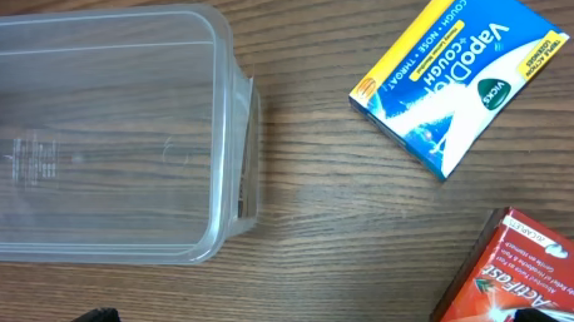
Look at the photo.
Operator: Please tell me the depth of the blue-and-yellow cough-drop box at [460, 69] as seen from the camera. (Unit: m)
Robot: 0.25
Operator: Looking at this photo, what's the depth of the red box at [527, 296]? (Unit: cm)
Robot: 22
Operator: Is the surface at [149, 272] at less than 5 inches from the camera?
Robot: No.
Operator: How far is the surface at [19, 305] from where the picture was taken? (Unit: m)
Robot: 0.33
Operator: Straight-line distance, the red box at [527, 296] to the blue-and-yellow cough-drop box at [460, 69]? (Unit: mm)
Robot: 139
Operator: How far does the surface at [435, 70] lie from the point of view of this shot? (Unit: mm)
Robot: 250
